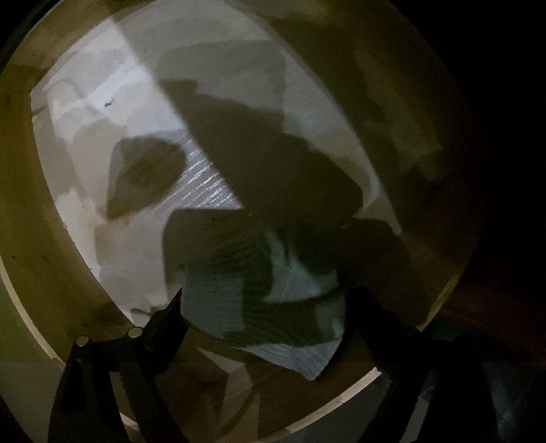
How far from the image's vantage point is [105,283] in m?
0.108

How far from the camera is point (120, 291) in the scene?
11.2 cm

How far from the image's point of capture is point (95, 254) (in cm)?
10.4

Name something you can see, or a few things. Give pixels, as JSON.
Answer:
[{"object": "folded underwear", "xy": [270, 307]}, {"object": "drawer", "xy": [51, 273]}]

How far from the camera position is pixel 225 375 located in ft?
0.475

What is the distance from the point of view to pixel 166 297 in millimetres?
120

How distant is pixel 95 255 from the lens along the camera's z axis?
0.343ft

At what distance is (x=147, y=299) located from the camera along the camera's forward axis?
11.8 cm
